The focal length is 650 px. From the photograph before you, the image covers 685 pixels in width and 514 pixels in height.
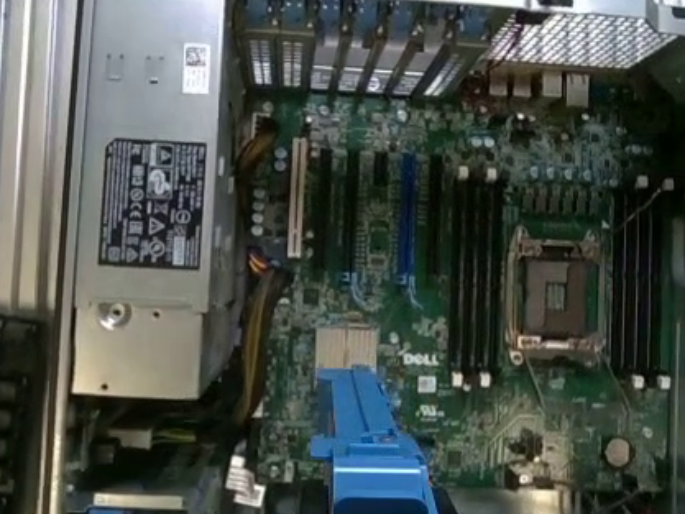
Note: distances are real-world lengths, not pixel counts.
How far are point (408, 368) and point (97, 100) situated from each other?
280 mm

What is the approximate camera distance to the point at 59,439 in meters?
0.310

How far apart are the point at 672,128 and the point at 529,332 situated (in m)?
0.190

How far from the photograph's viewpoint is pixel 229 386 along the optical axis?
396 millimetres

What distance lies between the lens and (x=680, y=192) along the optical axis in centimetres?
49.0

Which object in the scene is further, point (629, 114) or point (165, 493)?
point (629, 114)

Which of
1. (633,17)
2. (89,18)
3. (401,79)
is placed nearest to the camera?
(89,18)

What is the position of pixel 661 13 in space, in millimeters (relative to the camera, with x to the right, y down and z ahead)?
(179, -136, 365)

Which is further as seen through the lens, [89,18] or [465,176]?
[465,176]

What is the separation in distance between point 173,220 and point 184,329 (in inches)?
2.14

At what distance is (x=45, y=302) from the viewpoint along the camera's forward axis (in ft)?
1.553

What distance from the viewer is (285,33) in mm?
373

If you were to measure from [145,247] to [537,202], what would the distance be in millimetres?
299

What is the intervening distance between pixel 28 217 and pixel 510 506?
0.421 m

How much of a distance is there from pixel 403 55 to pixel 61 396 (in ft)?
0.907

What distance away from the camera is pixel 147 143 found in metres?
0.321

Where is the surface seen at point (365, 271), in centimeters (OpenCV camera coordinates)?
(1.6, 1.1, 47.6)

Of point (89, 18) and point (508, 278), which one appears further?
point (508, 278)

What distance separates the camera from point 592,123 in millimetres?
499

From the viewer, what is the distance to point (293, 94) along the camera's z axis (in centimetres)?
47.8

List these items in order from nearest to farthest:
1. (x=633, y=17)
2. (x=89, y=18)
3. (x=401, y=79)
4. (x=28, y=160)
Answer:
1. (x=89, y=18)
2. (x=633, y=17)
3. (x=401, y=79)
4. (x=28, y=160)

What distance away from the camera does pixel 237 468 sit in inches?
15.90

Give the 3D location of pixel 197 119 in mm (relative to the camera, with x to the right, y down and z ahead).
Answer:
(-73, -70, 325)
